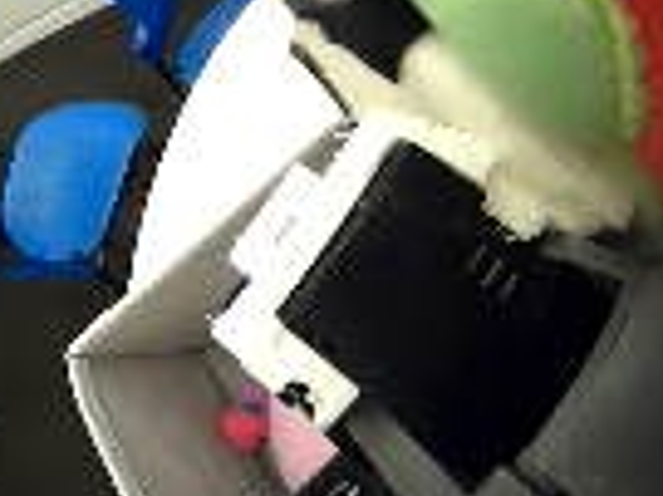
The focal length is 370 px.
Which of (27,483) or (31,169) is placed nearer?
(31,169)

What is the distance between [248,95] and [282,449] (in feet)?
0.99

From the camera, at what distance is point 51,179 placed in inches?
28.90

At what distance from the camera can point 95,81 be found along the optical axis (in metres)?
1.37

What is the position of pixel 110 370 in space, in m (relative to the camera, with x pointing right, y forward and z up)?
(-0.111, 0.167, -0.069)

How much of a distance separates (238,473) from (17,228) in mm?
921

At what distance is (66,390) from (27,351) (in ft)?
0.94

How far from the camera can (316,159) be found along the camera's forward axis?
0.522 feet

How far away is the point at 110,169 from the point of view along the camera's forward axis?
71.8 centimetres

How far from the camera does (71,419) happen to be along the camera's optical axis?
3.534ft

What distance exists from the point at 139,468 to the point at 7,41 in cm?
256.6

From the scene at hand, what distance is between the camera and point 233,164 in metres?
0.32

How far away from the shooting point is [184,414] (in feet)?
0.67

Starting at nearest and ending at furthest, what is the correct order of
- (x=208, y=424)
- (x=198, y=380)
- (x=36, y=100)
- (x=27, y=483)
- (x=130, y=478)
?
(x=130, y=478) → (x=208, y=424) → (x=198, y=380) → (x=27, y=483) → (x=36, y=100)

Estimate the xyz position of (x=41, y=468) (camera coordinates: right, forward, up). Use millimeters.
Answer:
(-1041, 1026, -945)

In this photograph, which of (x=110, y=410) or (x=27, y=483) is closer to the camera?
(x=110, y=410)

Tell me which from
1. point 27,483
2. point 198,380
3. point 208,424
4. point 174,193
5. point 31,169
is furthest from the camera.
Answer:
point 27,483

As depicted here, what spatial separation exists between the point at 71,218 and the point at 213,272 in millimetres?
753

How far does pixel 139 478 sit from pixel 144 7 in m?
0.84

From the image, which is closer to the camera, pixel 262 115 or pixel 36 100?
pixel 262 115

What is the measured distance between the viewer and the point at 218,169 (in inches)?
12.76

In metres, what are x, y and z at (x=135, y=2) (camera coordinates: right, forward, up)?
(-0.360, 0.601, 0.527)

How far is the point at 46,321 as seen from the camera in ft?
3.85
